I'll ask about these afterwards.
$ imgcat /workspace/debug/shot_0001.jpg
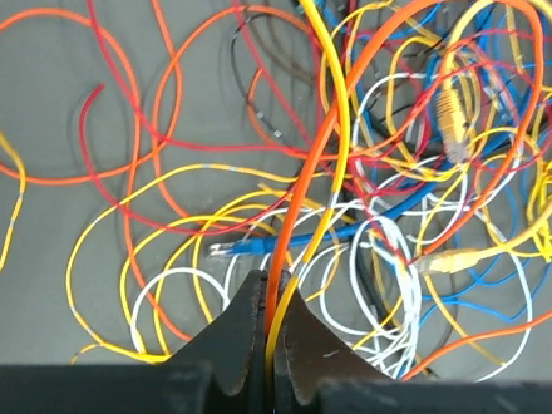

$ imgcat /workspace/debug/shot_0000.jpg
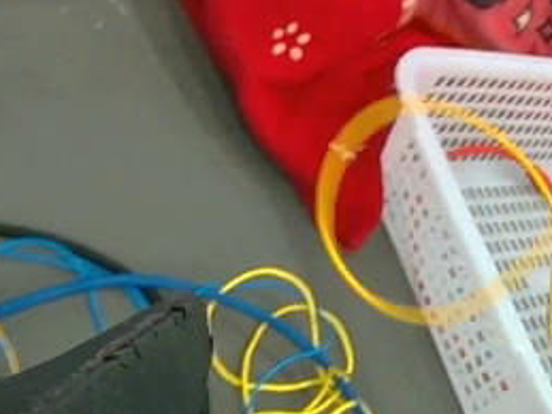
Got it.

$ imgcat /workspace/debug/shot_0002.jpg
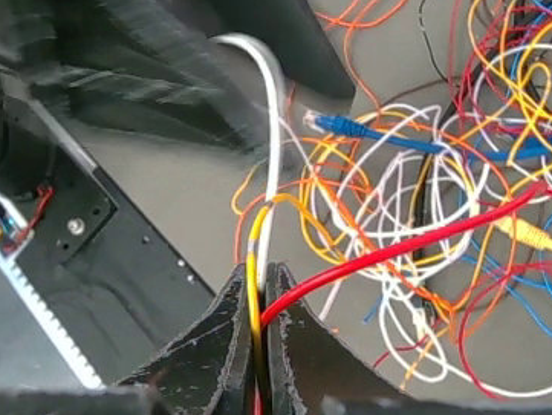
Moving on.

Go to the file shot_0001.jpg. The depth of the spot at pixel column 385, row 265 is 0.320 m.
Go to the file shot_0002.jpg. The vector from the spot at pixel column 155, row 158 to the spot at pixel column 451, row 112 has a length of 0.250 m.
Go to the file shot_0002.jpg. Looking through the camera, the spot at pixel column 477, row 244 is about 0.415 m away.
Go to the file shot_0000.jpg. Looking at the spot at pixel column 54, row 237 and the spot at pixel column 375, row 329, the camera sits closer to the spot at pixel column 54, row 237.
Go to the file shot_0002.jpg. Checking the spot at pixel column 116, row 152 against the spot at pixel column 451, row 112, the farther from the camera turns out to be the spot at pixel column 116, row 152.
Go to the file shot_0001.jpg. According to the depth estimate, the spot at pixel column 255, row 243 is 0.263 m from the camera.
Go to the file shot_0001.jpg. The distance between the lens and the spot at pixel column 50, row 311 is 0.230 m.
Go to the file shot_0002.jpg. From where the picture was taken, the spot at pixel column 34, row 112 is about 0.560 m away.
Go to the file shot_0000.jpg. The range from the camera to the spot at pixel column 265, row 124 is 0.524 m.
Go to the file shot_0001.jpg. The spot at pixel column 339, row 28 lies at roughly 0.283 m from the camera.
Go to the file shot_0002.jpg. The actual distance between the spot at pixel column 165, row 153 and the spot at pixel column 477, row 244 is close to 0.267 m.
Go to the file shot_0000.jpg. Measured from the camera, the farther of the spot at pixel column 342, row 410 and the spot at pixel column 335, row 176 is the spot at pixel column 335, row 176.
